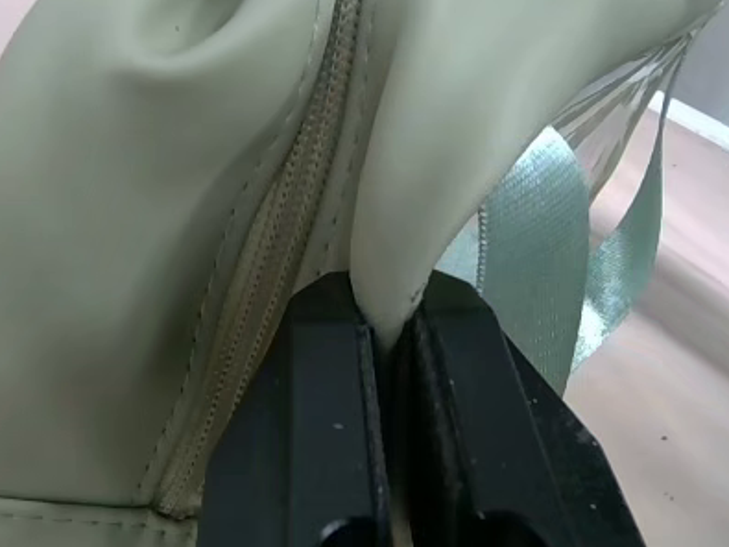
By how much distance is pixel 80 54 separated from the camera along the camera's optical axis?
87 mm

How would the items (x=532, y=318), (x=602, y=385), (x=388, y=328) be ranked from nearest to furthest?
(x=388, y=328) < (x=532, y=318) < (x=602, y=385)

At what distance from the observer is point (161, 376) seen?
0.099 metres

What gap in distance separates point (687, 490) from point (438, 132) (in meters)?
0.231

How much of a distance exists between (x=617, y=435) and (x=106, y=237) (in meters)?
0.233

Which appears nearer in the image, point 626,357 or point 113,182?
point 113,182

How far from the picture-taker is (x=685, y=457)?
0.282 m

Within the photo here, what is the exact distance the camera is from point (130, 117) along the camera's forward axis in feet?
0.286

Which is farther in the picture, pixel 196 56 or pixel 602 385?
pixel 602 385

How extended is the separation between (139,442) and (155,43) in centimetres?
5.4

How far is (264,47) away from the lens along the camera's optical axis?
8.8 cm

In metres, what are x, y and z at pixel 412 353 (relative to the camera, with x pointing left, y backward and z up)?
(-0.005, -0.076, -0.008)

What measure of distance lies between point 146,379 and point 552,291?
2.62 inches

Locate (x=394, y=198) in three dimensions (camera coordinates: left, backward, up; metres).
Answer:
(-0.003, -0.082, 0.008)

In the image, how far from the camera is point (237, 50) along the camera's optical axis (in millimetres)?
87

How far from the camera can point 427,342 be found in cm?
7.2

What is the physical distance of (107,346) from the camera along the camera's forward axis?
0.309 feet

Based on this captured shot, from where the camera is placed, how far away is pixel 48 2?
9.0 centimetres

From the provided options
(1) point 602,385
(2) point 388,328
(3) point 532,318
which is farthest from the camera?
(1) point 602,385

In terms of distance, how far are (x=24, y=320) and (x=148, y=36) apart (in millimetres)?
40

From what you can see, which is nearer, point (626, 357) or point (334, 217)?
point (334, 217)

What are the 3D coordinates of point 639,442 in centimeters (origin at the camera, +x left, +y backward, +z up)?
(-10.3, -27.8, -6.3)
